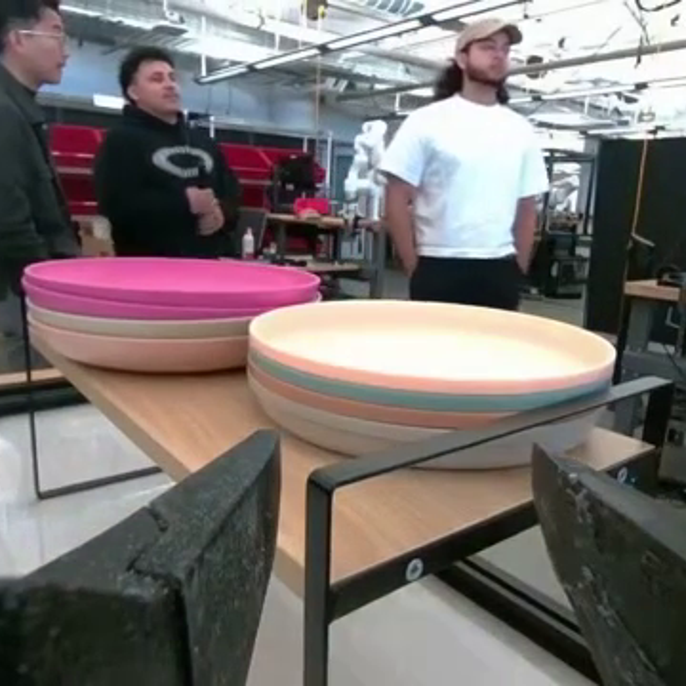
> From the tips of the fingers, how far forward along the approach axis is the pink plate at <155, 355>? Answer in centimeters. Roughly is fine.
22 cm.
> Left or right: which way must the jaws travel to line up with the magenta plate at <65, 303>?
Left.
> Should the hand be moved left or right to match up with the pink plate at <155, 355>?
Left.
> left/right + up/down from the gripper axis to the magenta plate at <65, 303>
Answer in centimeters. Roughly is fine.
Left: 16 cm and down: 4 cm.
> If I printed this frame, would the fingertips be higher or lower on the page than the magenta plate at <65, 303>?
Lower.
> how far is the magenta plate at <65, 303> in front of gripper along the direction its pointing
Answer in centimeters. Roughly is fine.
24 cm.
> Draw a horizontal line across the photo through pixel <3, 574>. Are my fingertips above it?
Yes.
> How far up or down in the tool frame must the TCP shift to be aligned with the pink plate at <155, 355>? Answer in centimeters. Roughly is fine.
Down: 7 cm.
